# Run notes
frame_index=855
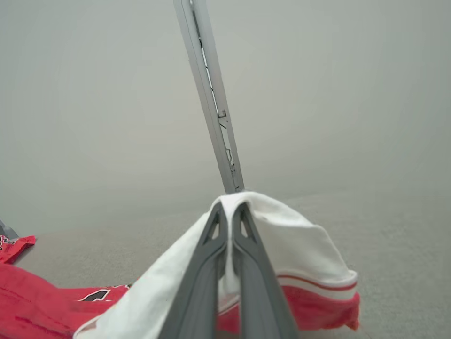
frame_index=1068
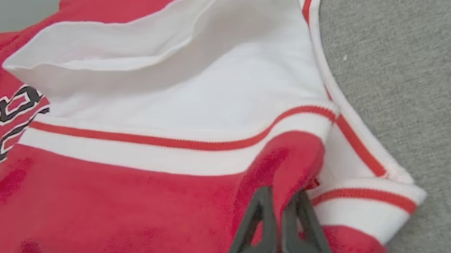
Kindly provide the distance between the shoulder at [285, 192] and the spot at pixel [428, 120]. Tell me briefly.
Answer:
Best guess: 5.6 centimetres.
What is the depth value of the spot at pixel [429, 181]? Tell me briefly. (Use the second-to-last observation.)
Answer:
About 65.1 centimetres from the camera.
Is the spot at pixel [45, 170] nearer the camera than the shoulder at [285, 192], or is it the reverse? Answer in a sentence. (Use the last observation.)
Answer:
The shoulder at [285, 192] is in front.
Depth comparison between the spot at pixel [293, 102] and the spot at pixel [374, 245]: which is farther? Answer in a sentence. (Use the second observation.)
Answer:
The spot at pixel [293, 102] is further away.
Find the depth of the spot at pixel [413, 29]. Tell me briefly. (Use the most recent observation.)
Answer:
Around 13.6 centimetres.
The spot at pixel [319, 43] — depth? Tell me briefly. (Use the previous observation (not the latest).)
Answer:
55.3 centimetres.
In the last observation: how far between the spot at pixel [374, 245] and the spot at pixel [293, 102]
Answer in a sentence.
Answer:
It comes to 5.0 centimetres.
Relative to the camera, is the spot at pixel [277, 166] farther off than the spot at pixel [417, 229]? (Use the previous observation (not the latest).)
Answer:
Yes.
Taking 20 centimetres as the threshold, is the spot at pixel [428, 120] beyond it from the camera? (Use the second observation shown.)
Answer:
No.
